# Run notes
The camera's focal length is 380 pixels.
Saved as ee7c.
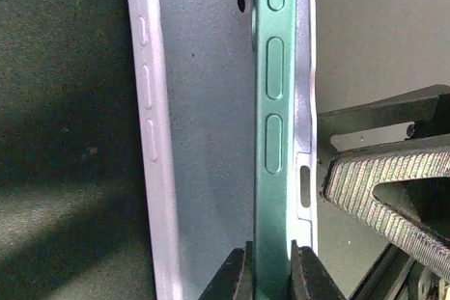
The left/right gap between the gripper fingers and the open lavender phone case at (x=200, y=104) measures 2.3 centimetres left.
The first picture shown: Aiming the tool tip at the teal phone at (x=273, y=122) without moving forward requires 0.0 centimetres right and 3.9 centimetres up.
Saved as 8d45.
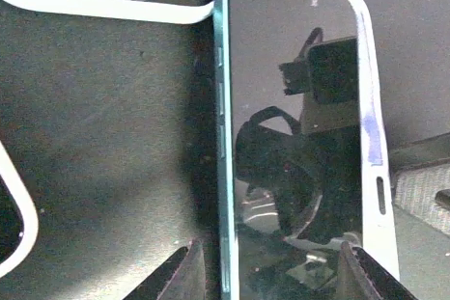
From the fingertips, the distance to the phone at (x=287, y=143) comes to 5.3 centimetres.
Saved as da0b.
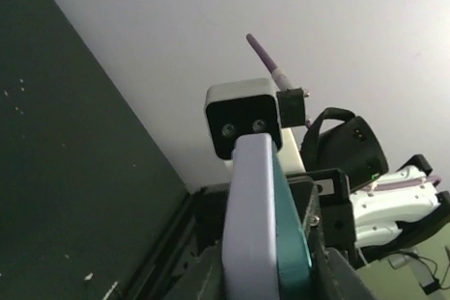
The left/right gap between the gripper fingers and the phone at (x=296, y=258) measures 0.6 centimetres right.
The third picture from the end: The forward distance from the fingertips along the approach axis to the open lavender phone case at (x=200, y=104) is 4.1 centimetres.
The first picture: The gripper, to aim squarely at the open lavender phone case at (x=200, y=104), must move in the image up.
